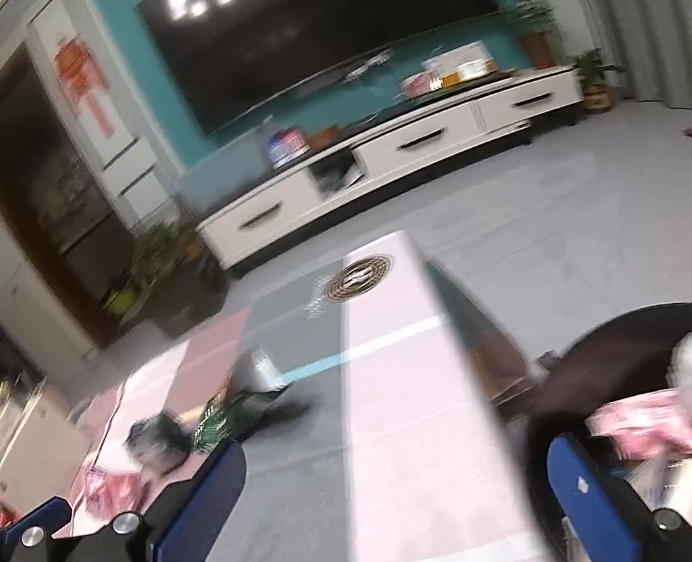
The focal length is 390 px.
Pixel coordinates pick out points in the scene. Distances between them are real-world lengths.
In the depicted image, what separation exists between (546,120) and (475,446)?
2.097 metres

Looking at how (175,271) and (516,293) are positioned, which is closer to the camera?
(516,293)

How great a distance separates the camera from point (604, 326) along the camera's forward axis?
0.232m

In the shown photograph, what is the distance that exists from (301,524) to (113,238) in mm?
3632

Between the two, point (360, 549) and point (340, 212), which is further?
point (340, 212)

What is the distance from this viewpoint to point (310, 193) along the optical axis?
1.822m

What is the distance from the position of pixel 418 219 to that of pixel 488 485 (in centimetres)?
143.9

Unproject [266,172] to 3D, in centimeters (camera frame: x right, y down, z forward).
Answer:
(-39.7, -53.3, 184.5)

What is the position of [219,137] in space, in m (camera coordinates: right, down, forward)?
(-0.691, -0.782, 1.939)

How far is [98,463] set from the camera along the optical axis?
438 millimetres

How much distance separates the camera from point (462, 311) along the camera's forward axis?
0.565 m

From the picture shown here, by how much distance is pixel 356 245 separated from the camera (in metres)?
1.648

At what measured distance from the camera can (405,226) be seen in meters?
1.582

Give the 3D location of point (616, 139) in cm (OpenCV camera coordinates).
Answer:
(120.9, -71.0, 141.2)

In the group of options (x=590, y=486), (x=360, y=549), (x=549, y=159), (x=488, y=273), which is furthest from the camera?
(x=549, y=159)

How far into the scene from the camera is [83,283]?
2653mm

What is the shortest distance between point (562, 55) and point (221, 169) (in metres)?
1.964

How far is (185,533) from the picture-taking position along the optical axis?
70mm

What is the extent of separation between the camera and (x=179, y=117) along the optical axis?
1864 millimetres

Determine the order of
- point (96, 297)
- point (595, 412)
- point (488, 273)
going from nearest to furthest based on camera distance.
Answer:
point (595, 412), point (488, 273), point (96, 297)

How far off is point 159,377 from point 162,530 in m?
0.543

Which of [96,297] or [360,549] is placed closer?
[360,549]

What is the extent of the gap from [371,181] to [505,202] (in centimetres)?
67.7
